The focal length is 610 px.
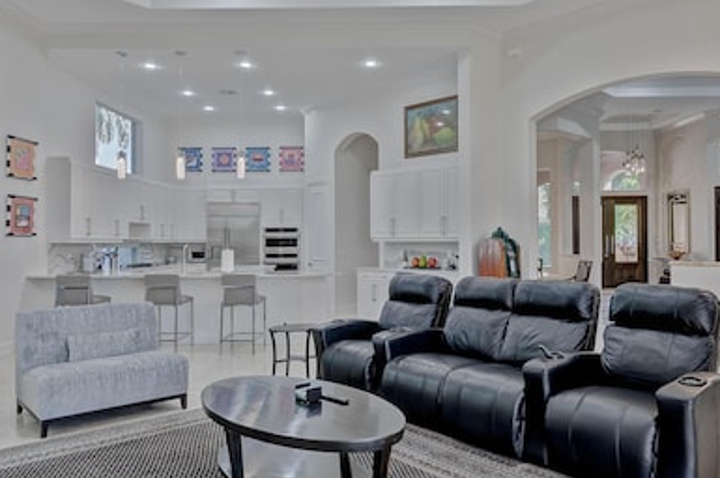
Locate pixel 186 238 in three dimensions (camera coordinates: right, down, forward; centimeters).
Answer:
(-300, -2, 1063)

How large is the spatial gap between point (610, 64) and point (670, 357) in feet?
13.7

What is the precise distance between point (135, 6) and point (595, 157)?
26.3ft

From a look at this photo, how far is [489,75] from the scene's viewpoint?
7.17 meters

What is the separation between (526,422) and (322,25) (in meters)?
5.13

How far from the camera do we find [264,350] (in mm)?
6856

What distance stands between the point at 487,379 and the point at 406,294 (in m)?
1.44

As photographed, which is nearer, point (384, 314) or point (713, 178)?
point (384, 314)

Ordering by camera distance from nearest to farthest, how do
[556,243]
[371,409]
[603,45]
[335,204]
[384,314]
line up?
[371,409] → [384,314] → [603,45] → [335,204] → [556,243]

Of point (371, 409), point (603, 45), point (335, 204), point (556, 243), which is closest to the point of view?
point (371, 409)

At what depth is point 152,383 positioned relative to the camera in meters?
4.50

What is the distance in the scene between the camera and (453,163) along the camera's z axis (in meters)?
7.78

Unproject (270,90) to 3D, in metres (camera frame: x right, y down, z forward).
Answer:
(-1.34, -2.25, 9.20)

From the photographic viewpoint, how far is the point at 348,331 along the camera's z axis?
16.0ft

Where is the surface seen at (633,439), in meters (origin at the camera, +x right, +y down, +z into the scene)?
(1.30, 0.96, 2.87)

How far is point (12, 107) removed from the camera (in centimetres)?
682

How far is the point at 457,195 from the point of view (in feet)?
24.8

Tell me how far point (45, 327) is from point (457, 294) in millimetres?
2957

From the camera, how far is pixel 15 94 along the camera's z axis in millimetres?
6882

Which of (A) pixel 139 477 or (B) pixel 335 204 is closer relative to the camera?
(A) pixel 139 477

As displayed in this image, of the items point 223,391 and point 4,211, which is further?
point 4,211

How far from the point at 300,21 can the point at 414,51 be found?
53.9 inches

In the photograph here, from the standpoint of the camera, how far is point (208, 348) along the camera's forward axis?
704 cm
